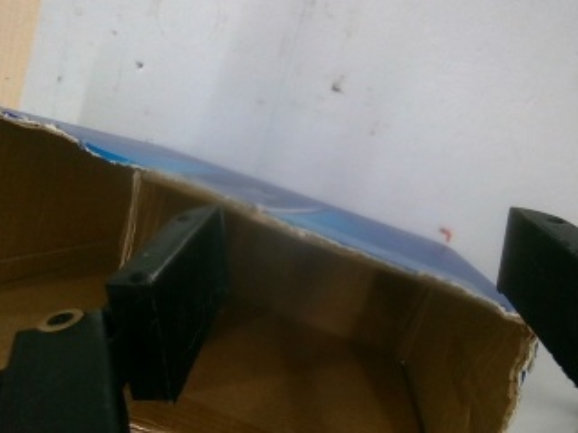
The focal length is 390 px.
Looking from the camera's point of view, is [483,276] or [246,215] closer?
[246,215]

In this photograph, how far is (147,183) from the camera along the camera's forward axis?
0.493 ft

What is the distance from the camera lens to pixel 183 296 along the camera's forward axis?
8.1cm

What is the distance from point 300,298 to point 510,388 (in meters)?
0.182

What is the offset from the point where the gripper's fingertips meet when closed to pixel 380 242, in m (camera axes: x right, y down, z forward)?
(0.021, 0.005, 0.065)

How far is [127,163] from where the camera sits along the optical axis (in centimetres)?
14.8

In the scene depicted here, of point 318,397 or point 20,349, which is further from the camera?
point 318,397

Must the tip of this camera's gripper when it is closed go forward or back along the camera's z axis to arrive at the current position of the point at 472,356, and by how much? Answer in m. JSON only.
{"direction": "forward", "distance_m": 0.063}

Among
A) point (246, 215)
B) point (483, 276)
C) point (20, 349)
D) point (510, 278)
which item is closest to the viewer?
point (20, 349)

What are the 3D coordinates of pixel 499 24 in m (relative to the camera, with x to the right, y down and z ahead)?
(0.149, -0.136, 0.263)

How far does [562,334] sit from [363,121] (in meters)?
0.230

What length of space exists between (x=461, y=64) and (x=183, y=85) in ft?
0.687

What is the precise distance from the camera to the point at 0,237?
0.220m

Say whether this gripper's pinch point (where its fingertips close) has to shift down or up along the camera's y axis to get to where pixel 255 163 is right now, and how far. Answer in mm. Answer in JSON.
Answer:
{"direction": "up", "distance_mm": 48}

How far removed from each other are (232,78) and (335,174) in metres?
0.108

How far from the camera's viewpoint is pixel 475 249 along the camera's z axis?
0.278 metres

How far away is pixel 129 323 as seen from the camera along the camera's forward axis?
7.1 cm

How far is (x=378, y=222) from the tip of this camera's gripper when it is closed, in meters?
0.184

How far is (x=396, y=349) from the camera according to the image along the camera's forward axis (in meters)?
0.292

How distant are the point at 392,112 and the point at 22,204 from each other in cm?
23.9

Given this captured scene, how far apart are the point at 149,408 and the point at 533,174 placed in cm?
27.7

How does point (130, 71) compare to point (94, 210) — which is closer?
point (94, 210)

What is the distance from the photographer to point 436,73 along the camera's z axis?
0.898 ft

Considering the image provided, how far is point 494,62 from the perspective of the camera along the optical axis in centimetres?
26.5

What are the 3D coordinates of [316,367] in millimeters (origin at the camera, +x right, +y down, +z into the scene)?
(18, 94, 243)

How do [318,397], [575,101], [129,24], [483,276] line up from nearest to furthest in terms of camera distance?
[483,276]
[318,397]
[575,101]
[129,24]

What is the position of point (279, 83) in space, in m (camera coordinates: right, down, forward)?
(-0.007, -0.100, 0.296)
